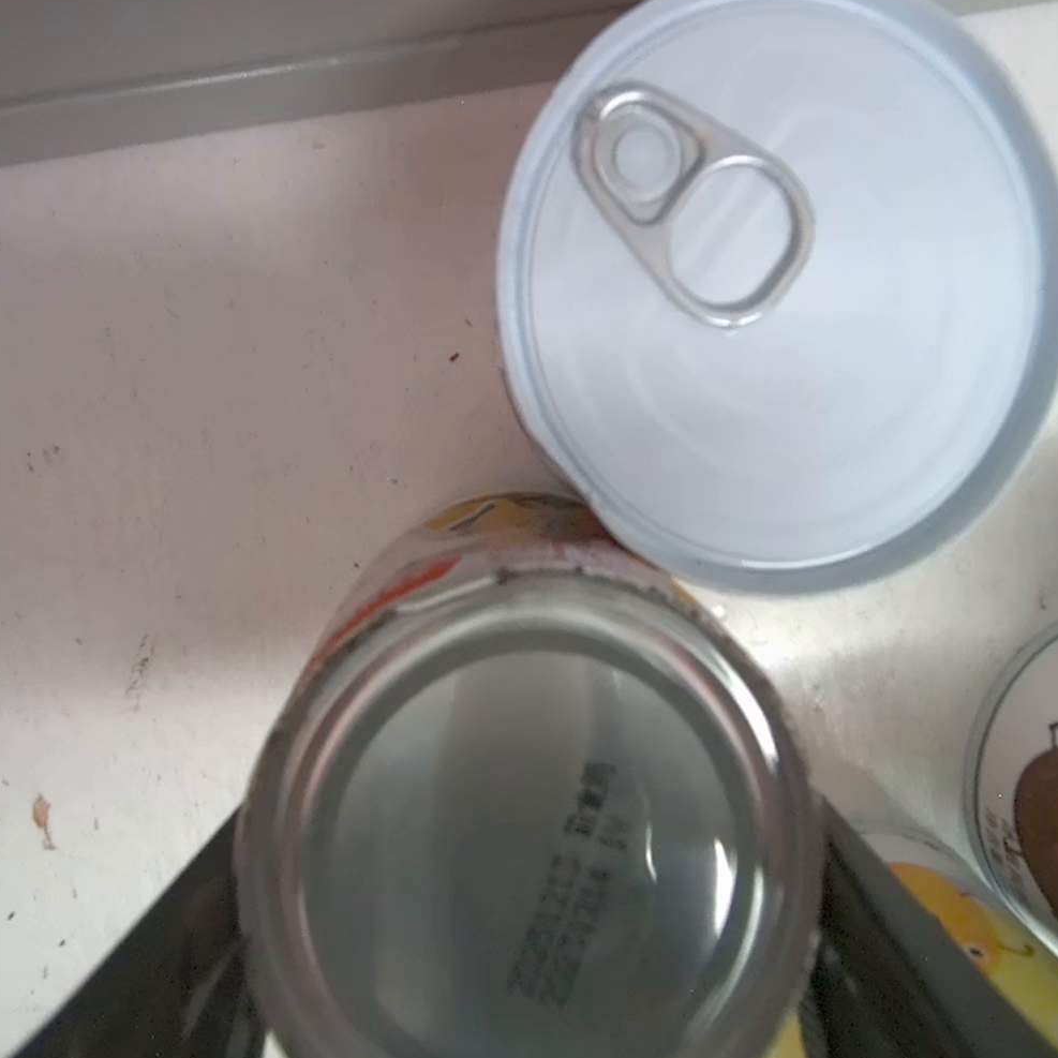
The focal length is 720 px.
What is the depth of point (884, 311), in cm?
9.4
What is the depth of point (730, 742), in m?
0.08
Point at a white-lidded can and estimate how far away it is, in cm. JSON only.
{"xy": [785, 263], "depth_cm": 9.3}
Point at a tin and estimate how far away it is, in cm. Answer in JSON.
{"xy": [527, 857], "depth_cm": 7.9}
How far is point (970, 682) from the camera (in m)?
0.16
